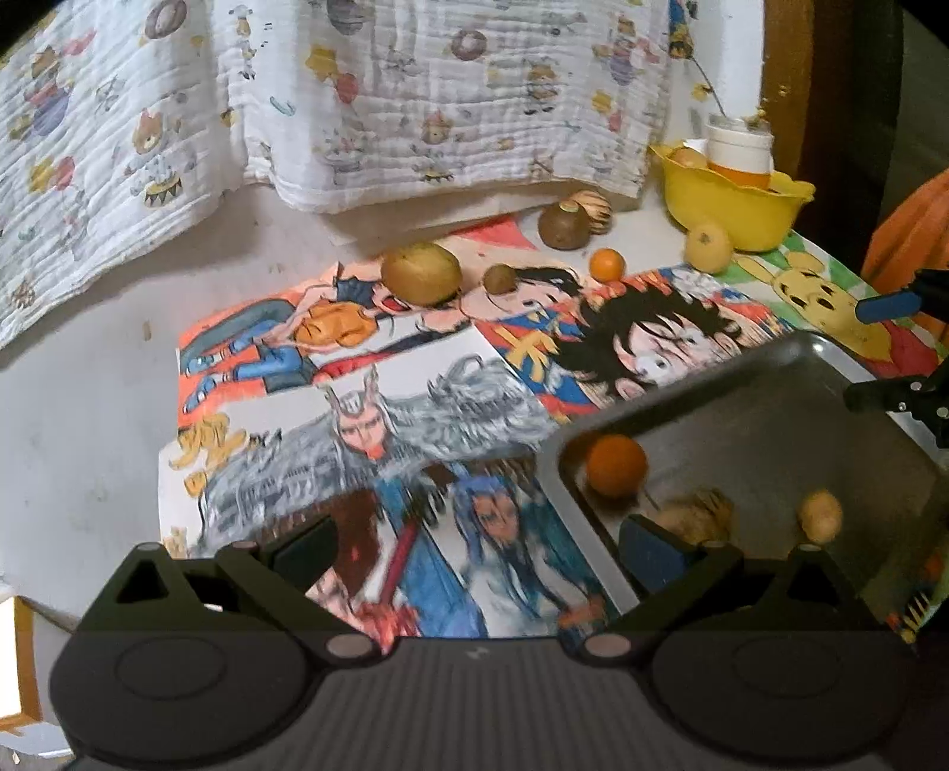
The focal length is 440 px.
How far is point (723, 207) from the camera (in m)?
0.399
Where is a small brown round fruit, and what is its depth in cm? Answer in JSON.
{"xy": [564, 223], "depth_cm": 42.0}
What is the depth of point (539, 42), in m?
0.315
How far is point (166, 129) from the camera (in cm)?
21.5
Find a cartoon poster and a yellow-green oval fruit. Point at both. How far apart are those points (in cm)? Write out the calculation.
Cartoon poster: pixel (634, 335), depth: about 32.7 cm
Yellow-green oval fruit: pixel (423, 274), depth: about 34.2 cm
Gap in the image plane: about 17.5 cm
Depth gap = 34.2 - 32.7 = 1.5 cm
Distance = sqrt(gap in the image plane^2 + depth gap^2) = sqrt(17.5^2 + 1.5^2) = 17.6 cm
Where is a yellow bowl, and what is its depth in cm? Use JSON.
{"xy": [756, 217], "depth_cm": 38.7}
